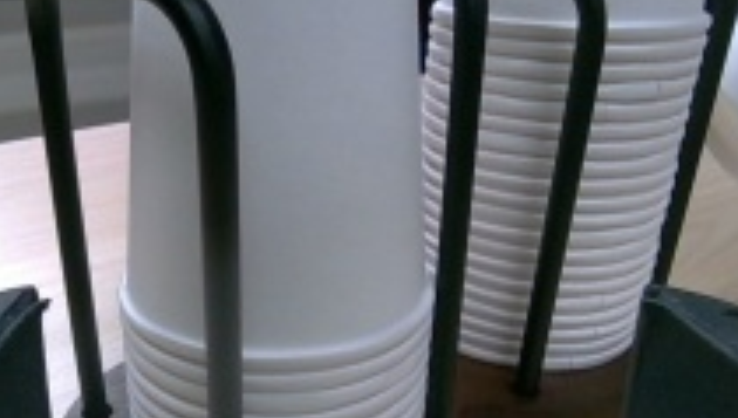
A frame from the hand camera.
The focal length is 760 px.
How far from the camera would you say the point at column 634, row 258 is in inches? 9.0 inches.
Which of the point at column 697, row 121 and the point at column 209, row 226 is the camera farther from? The point at column 697, row 121.
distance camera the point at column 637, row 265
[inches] 9.1 inches.
